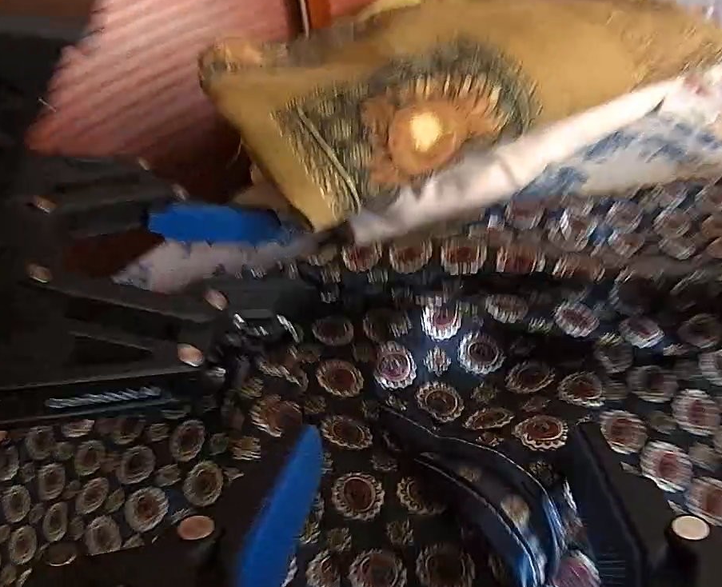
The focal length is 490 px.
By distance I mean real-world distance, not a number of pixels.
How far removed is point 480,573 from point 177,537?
0.320ft

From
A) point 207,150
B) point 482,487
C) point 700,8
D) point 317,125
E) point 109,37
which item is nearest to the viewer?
point 482,487

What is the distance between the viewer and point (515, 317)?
0.197 metres

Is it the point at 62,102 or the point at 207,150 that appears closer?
the point at 62,102

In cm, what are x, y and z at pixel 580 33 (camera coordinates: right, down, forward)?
(12.2, -15.6, 24.6)

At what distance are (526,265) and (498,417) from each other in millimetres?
72

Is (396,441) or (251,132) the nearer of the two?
(396,441)

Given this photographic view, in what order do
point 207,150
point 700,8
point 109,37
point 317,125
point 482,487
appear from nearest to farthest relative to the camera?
1. point 482,487
2. point 317,125
3. point 109,37
4. point 207,150
5. point 700,8

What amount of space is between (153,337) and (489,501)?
123 millimetres

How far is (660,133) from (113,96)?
67.2cm

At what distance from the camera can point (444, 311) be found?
0.205 m

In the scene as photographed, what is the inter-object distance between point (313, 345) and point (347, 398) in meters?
0.032

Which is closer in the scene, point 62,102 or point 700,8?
point 62,102

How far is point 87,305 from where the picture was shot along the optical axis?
5.97 inches

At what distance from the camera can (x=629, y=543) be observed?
0.222 feet

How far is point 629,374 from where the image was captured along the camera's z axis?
0.559 ft

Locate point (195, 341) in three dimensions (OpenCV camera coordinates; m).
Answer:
(-0.059, 0.016, 0.170)

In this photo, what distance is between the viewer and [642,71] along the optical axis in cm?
24.9

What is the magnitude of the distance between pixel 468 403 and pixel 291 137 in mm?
143

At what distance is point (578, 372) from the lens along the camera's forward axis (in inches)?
6.96

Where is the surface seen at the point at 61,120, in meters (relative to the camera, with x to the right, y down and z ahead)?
(-0.429, -0.238, 0.578)

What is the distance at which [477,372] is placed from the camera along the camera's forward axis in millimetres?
187

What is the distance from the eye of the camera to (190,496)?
169 millimetres
